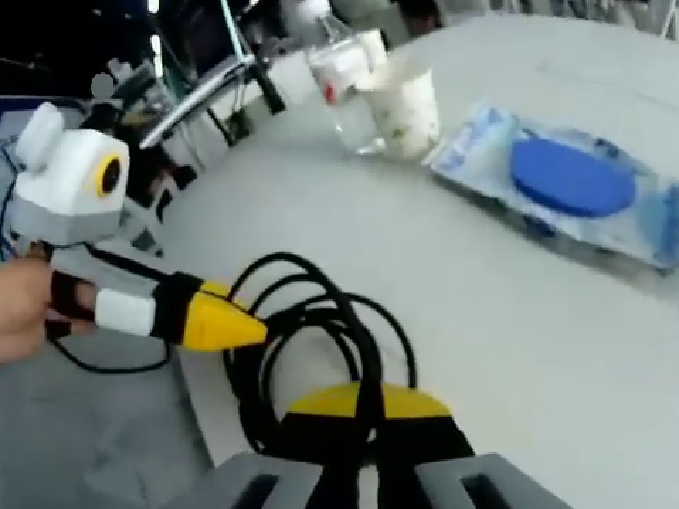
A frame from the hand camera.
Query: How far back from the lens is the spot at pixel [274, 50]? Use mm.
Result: Roughly 3886 mm.
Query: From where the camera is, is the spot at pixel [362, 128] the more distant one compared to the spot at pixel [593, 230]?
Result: Yes.
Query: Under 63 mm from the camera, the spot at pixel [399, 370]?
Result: No.
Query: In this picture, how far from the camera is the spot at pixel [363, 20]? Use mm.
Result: Roughly 3395 mm.
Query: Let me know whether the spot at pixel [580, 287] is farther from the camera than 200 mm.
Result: No.
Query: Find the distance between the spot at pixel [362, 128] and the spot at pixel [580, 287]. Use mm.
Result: Roughly 245 mm.
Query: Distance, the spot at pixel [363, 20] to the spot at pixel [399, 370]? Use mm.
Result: Roughly 4764 mm.
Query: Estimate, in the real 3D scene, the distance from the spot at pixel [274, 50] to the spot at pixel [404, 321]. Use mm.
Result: Roughly 5076 mm.
